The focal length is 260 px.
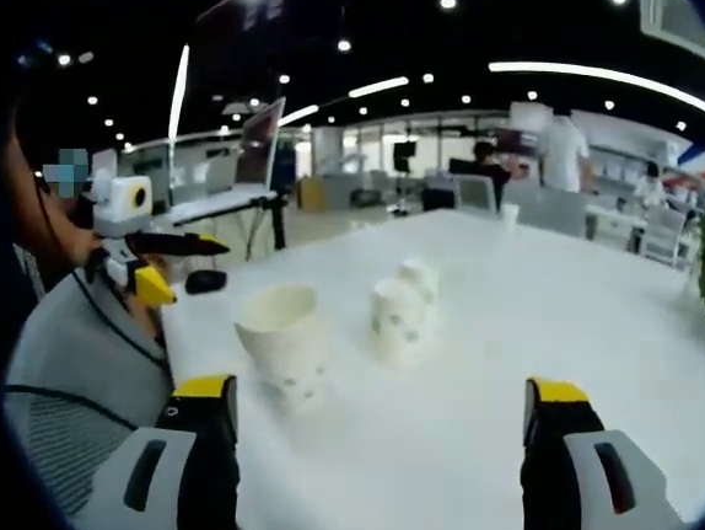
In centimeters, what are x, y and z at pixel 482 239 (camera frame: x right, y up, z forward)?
(39.4, 8.0, 72.4)

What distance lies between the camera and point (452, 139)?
15.738 feet

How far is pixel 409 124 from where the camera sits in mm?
5021

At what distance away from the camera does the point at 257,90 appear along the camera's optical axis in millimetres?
3821

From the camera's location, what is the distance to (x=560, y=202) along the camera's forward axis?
944 millimetres

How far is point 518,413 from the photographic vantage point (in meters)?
0.18

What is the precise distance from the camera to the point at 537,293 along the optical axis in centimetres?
39.0

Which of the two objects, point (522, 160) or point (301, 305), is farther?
point (522, 160)

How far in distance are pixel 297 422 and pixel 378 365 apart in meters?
0.11

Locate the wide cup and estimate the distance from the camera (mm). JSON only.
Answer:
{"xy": [281, 342], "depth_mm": 181}

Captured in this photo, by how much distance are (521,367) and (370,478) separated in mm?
206

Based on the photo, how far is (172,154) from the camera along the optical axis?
4.20 meters

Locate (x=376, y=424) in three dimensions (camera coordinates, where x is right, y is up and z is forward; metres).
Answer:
(0.018, -0.140, 0.198)

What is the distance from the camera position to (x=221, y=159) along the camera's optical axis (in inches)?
187.30

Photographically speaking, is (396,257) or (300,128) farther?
(300,128)

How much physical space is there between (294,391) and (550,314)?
38.7 centimetres

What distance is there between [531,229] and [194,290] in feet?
3.69

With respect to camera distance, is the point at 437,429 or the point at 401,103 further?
the point at 401,103

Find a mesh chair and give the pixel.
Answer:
(82,373)
